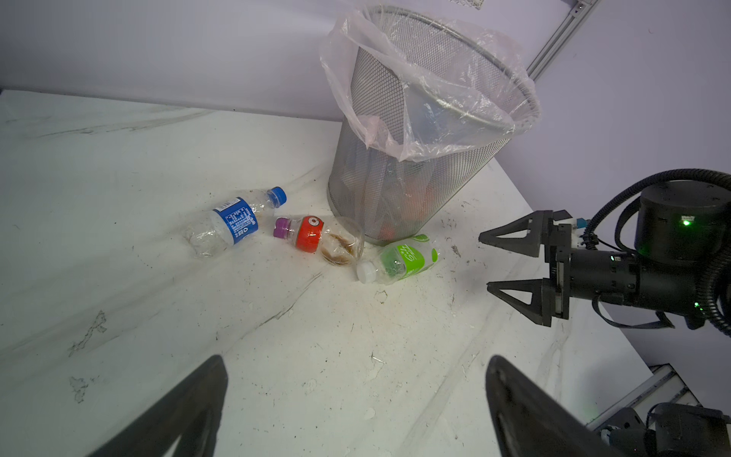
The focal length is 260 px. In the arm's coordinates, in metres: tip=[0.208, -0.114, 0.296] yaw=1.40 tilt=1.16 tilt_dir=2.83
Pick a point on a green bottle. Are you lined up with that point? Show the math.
Green bottle: pixel (409, 256)
Spot straight below the gripper: (282, 423)
Error right in the picture ≈ 0.164 m
Error up in the picture ≈ 0.207 m
Picture right, in the arm's axes = (cos(yaw), sin(yaw)) = (cos(1.40), sin(1.40)) = (0.170, 0.985)
Picture up, in the arm's axes = (-sin(yaw), cos(yaw)) = (-0.985, 0.170)
Move = error right × picture right + error up × picture up = 0.164 × (0.170, 0.985) + 0.207 × (-0.985, 0.170) = (-0.176, 0.197) m
Goal = tip + move = (0.208, -0.114) + (-0.176, 0.197) = (0.032, 0.083) m
Distance to move = √((-0.176)² + 0.197²) = 0.264 m
Lined up (within 0.02 m)? 0.264 ≥ 0.02, so no
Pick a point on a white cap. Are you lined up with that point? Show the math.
White cap: pixel (366, 270)
Spot straight below the gripper: (282, 423)
Error right in the picture ≈ 0.103 m
Error up in the picture ≈ 0.196 m
Picture right, in the arm's axes = (cos(yaw), sin(yaw)) = (cos(1.40), sin(1.40)) = (0.170, 0.985)
Picture up, in the arm's axes = (-sin(yaw), cos(yaw)) = (-0.985, 0.170)
Move = error right × picture right + error up × picture up = 0.103 × (0.170, 0.985) + 0.196 × (-0.985, 0.170) = (-0.176, 0.135) m
Goal = tip + move = (0.208, -0.114) + (-0.176, 0.135) = (0.032, 0.021) m
Distance to move = √((-0.176)² + 0.135²) = 0.222 m
Lined up (within 0.02 m)? 0.222 ≥ 0.02, so no
